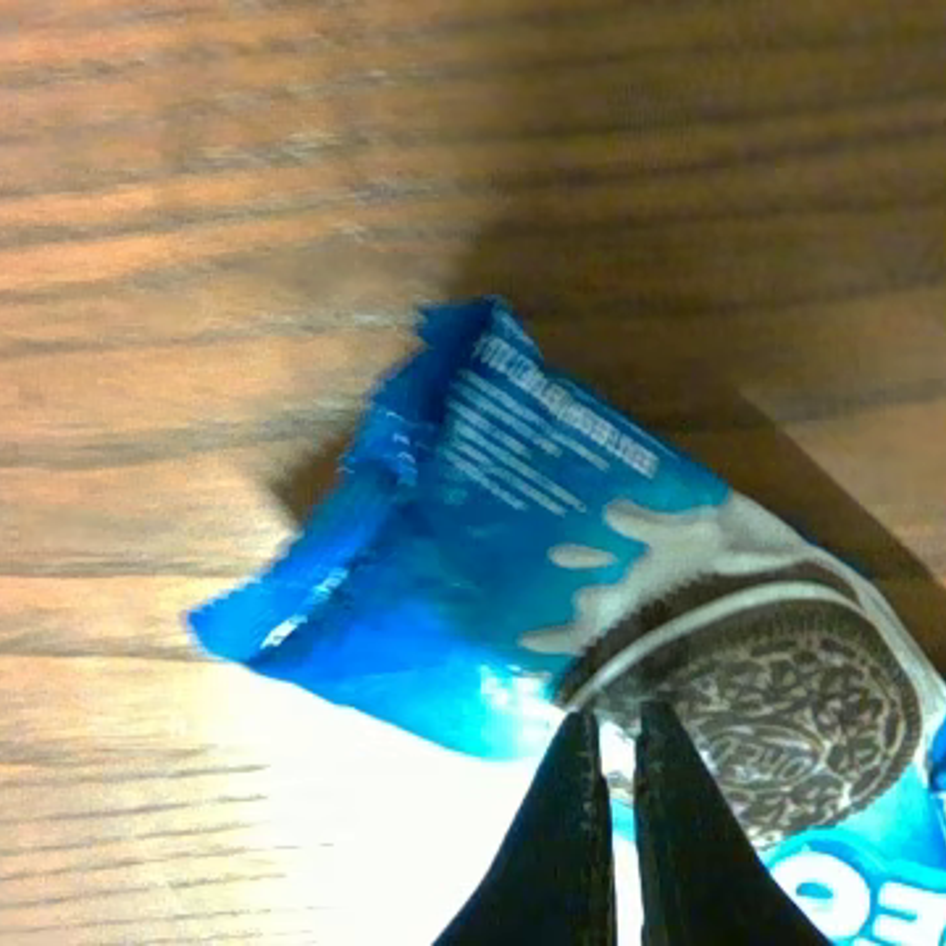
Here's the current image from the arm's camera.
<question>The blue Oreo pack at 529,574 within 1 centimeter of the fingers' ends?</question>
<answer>No.</answer>
